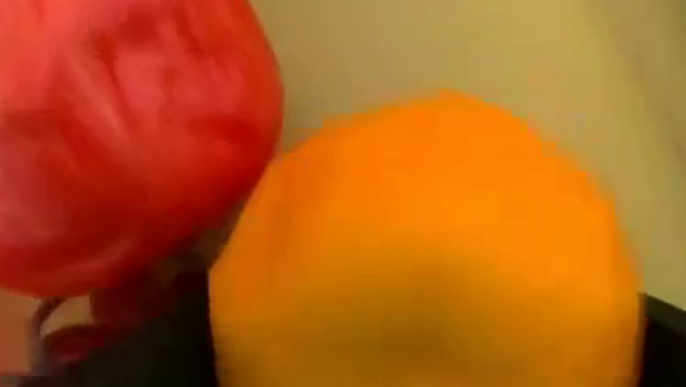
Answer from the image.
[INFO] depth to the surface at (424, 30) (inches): 5
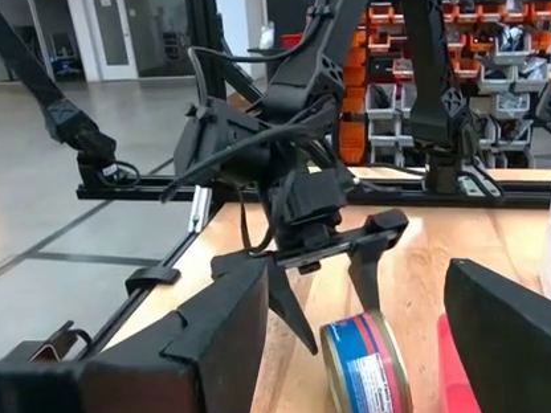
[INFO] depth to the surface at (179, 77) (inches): 215
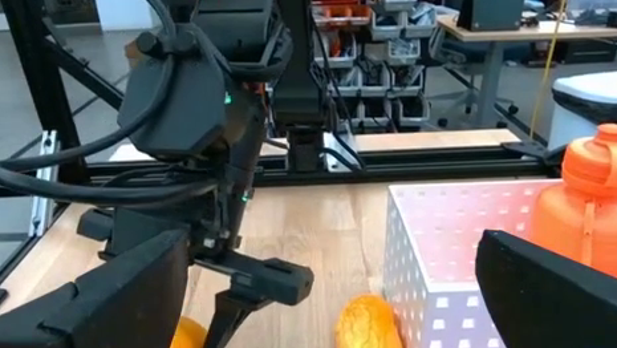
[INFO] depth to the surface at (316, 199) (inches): 25
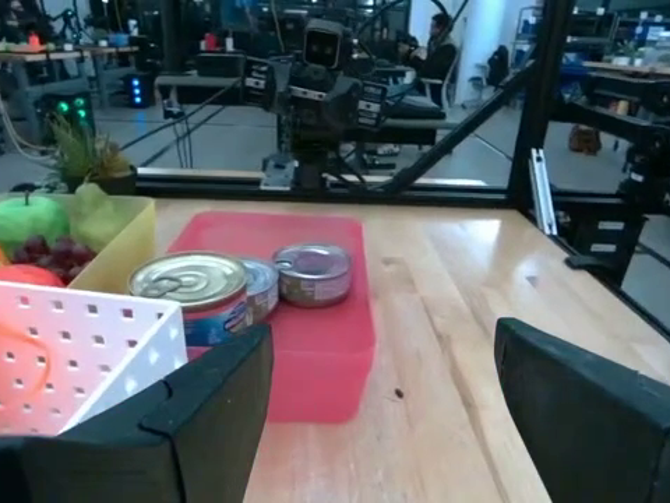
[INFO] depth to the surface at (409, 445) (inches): 12
